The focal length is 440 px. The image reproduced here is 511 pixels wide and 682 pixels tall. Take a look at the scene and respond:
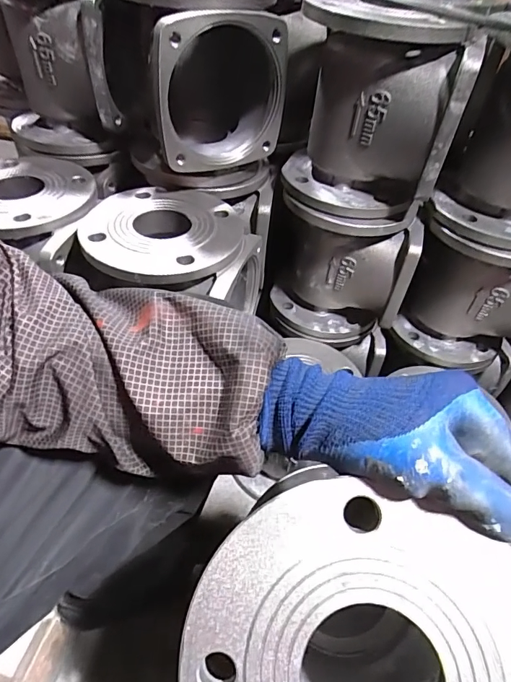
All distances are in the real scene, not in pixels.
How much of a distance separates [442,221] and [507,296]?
135 millimetres

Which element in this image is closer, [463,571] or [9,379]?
[463,571]

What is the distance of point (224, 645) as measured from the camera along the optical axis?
214mm

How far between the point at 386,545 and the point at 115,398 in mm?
162

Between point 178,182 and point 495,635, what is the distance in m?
0.533

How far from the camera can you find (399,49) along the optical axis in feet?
1.381

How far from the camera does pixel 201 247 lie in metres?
0.475

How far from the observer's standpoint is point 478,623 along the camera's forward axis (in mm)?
207

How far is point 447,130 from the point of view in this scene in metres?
0.435

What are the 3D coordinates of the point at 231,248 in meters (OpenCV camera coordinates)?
(-0.026, -0.099, 0.472)

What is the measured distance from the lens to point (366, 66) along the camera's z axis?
0.446 m

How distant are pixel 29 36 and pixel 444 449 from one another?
0.623 meters

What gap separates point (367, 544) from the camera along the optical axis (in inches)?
8.61

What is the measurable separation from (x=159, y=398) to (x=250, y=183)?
431 mm

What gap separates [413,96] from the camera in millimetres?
441

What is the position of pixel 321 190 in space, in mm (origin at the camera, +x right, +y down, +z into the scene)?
(82, -188, 548)

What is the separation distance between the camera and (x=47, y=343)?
0.235 m

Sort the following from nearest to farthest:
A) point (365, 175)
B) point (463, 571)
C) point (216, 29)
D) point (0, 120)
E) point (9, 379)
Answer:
point (463, 571) < point (9, 379) < point (216, 29) < point (365, 175) < point (0, 120)

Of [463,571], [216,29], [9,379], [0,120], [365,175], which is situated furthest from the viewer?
[0,120]

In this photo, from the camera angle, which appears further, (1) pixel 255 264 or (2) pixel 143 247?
(1) pixel 255 264

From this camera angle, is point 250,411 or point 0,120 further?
point 0,120

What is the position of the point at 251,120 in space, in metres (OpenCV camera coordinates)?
(-0.005, -0.279, 0.557)

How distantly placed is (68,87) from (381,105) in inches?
15.14
